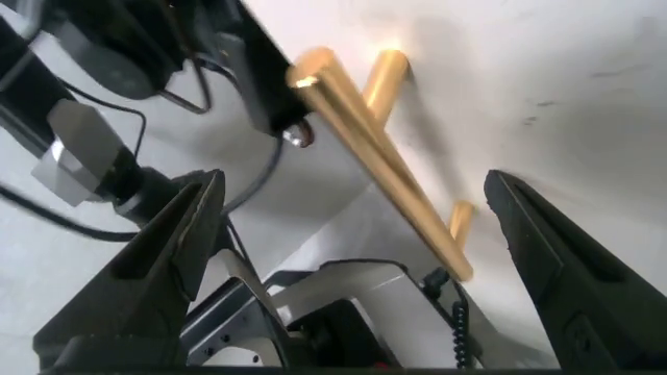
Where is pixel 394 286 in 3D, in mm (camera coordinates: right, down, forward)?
(105, 170, 572)

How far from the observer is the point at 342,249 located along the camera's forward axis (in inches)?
35.41

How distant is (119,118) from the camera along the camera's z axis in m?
0.60

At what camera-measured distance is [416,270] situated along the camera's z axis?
0.77 metres

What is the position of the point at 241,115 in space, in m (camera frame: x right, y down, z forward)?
(-0.181, -0.141, 0.682)

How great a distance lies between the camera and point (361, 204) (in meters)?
0.94

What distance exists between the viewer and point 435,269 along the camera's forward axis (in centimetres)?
74.3

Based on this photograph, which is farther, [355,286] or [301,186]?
[301,186]

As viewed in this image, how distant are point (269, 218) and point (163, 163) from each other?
0.978 ft

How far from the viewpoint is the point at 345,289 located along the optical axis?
0.56 m

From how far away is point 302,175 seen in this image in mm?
836

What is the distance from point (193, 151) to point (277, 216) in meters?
0.28

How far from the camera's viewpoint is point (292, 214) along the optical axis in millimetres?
903

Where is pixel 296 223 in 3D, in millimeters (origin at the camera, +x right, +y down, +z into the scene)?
(-96, 103, 929)

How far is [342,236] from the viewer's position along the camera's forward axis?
0.92 m

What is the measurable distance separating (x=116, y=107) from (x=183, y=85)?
12.3cm

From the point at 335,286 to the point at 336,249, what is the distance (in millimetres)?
349

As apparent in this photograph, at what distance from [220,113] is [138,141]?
0.16 m

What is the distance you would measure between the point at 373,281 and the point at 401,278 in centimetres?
4.8
